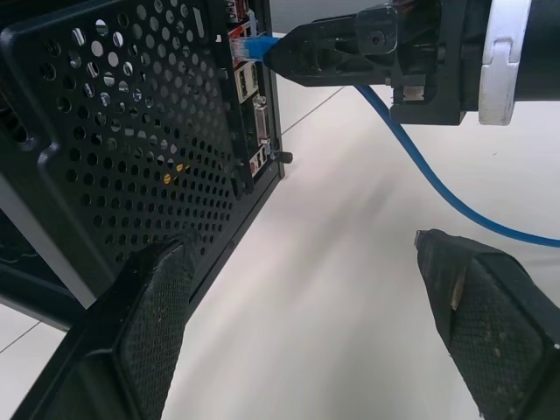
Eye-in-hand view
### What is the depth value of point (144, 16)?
Somewhere near 138 mm.

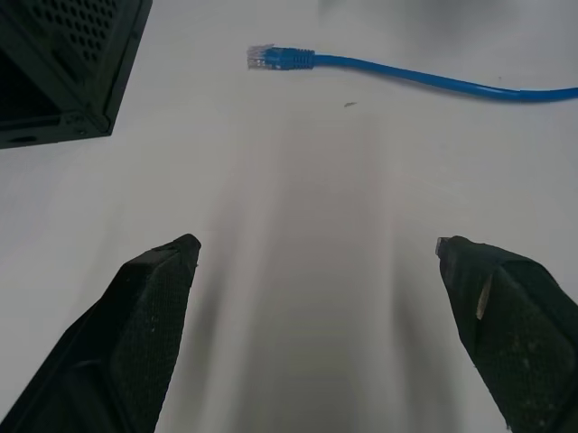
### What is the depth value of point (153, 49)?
Somewhere near 247 mm.

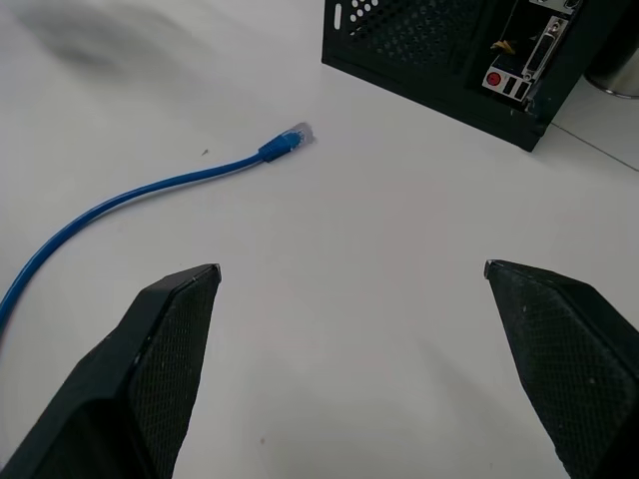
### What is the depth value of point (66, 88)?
Somewhere near 296 mm.

